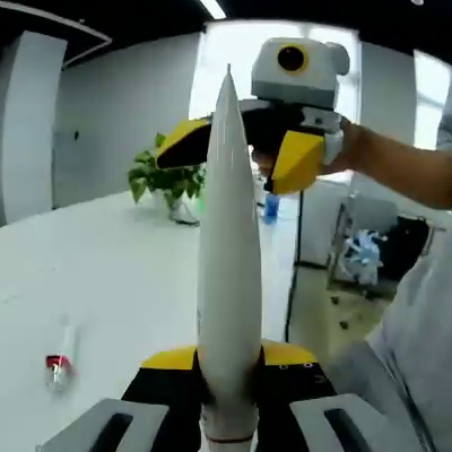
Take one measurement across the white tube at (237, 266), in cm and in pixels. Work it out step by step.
Actual span ≈ 2.2 cm
Opposite edges: (198, 266), (260, 266)
Span in the image = 260 − 198 = 62 px
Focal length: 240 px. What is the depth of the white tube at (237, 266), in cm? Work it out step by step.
Distance from the camera = focal length × actual span ÷ span in the image = 240 × 2.2 ÷ 62 = 8.5 cm
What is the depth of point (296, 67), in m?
0.156
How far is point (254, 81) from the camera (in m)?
0.183
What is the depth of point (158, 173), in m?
0.970
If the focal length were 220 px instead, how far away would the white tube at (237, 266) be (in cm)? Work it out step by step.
Distance from the camera = focal length × actual span ÷ span in the image = 220 × 2.2 ÷ 62 = 7.8 cm
